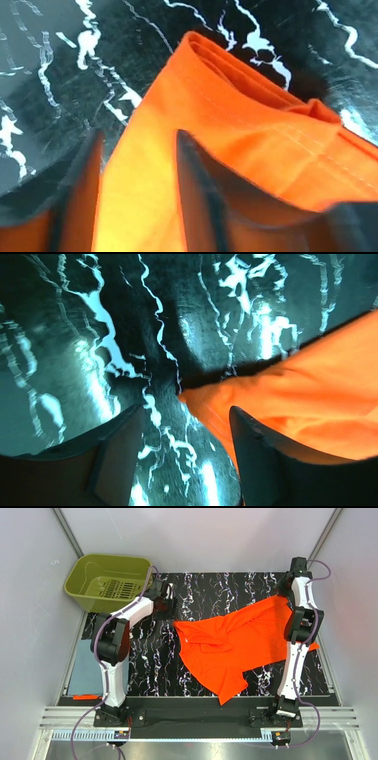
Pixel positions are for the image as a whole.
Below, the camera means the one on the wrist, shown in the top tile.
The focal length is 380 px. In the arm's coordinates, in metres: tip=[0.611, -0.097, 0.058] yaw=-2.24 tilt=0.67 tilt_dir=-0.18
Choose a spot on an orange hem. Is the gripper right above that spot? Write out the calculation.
Orange hem: at (216, 94)
Going straight down, the gripper lands at: (160, 113)
Offset right in the picture ≈ 0.027 m
Offset up in the picture ≈ 0.016 m
Picture right, in the arm's axes = (cos(yaw), sin(yaw)) = (cos(-2.24), sin(-2.24)) = (-0.620, -0.784)
Picture up, in the arm's axes = (-sin(yaw), cos(yaw)) = (0.784, -0.620)
Move = offset right × picture right + offset up × picture up = 0.027 × (-0.620, -0.784) + 0.016 × (0.784, -0.620) = (-0.004, -0.031) m
New position = tip + move = (0.611, -0.097) + (-0.004, -0.031) = (0.607, -0.128) m
Distance to move = √((-0.004)² + (-0.031)²) = 0.031 m
Lined up (within 0.02 m)? 0.031 ≥ 0.02, so no
